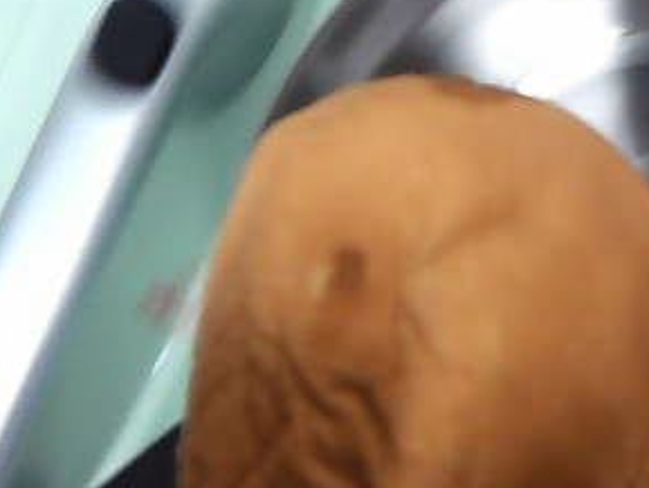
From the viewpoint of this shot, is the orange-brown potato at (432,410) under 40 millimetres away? nope
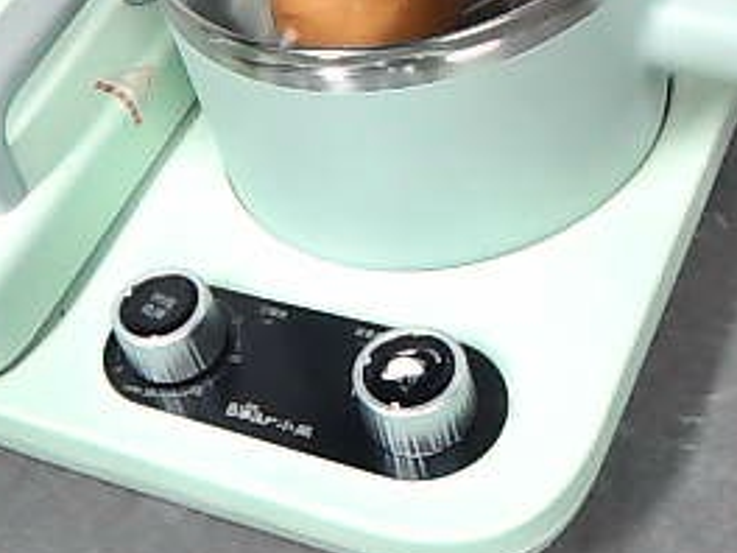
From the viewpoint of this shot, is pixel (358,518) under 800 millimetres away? yep
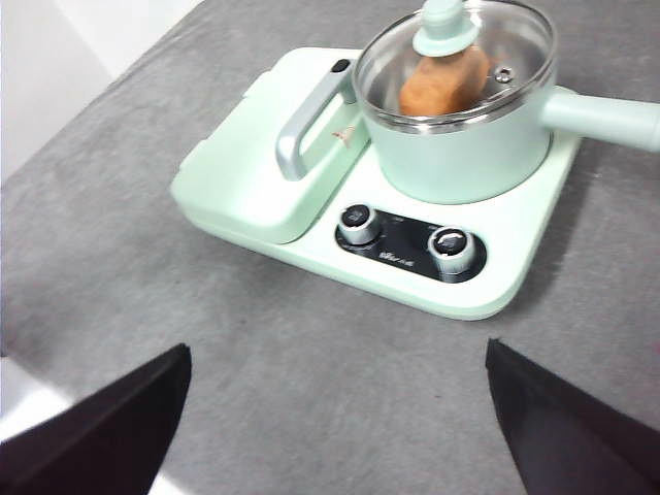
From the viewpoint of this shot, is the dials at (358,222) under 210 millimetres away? nope
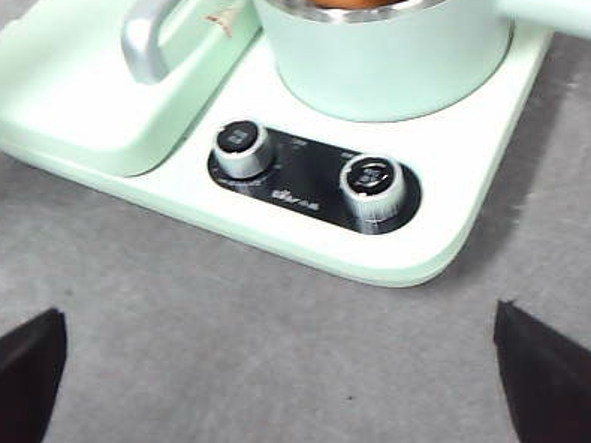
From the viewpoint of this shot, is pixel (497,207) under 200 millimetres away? nope
